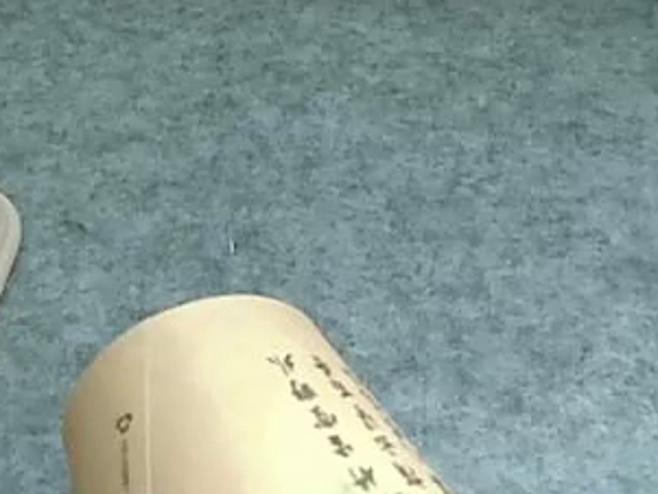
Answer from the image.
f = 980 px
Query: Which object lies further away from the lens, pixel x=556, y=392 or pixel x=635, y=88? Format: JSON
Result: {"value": "pixel x=635, y=88"}
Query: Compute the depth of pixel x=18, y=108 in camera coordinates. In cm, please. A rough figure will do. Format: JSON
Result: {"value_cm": 28}
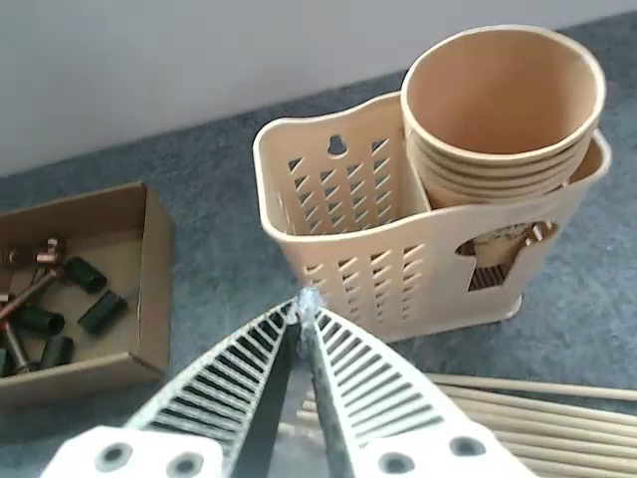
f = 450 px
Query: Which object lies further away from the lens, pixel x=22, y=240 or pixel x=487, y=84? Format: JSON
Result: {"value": "pixel x=22, y=240"}
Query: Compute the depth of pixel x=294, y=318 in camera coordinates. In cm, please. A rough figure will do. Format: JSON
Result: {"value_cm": 13}
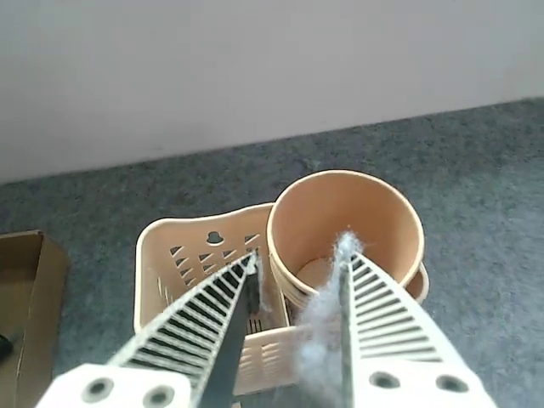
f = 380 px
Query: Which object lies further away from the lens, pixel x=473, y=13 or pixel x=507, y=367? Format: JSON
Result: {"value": "pixel x=473, y=13"}
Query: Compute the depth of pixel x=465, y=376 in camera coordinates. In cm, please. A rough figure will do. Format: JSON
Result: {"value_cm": 8}
